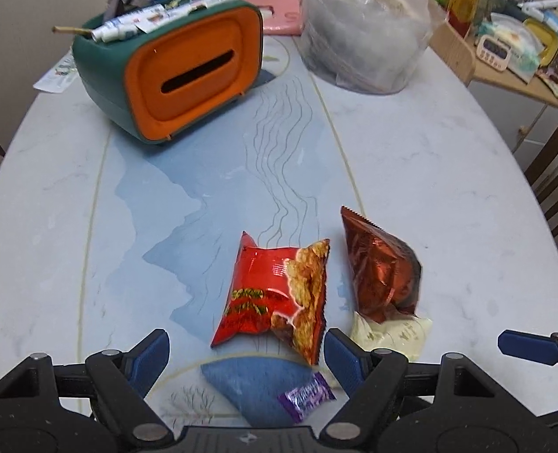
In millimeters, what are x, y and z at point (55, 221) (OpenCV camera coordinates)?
(-249, -11, 309)

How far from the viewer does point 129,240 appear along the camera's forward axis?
30.6 centimetres

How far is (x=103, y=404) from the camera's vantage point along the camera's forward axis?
0.213 ft

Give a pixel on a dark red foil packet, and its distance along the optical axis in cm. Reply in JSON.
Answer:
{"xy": [380, 266], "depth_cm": 25.2}

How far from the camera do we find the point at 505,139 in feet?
2.23

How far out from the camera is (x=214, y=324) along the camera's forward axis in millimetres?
273

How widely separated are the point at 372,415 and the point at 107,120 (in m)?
0.46

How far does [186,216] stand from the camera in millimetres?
326

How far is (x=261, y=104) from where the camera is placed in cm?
42.6

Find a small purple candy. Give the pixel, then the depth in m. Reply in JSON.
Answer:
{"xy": [305, 396], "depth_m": 0.239}

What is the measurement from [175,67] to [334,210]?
22.3 cm

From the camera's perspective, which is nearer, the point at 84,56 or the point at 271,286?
the point at 271,286

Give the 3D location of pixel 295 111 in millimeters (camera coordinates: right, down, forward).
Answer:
(24, -153, 423)

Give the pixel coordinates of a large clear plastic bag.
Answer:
[361, 29]

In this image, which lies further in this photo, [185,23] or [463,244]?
[463,244]

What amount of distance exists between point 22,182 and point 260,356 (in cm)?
37.0

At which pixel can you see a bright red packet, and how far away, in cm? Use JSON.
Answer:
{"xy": [273, 297], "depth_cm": 22.8}

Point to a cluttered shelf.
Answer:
[523,55]

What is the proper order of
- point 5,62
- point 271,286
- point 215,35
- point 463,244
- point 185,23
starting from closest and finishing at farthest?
point 271,286
point 185,23
point 215,35
point 463,244
point 5,62

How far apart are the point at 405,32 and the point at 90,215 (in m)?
0.46

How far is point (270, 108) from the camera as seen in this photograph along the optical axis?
423 mm

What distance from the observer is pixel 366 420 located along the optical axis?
2.44 inches

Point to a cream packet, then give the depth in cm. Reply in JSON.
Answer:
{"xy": [391, 335], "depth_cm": 23.6}
